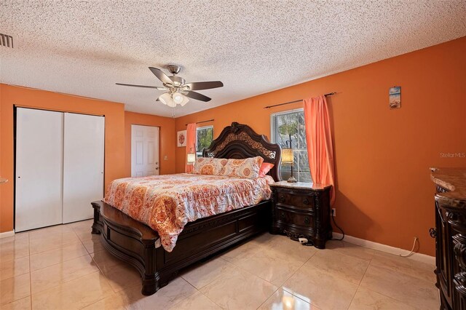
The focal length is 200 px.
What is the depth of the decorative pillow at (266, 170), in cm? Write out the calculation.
Edge pixels: (271, 163), (259, 176)
Physical span: about 31.9 cm
Span in pixels = sqrt((271 - 259)^2 + (176 - 163)^2) = 18 px
Distance from the camera = focal length * physical span / span in pixels = 200 * 31.9 / 18 = 354.4 cm
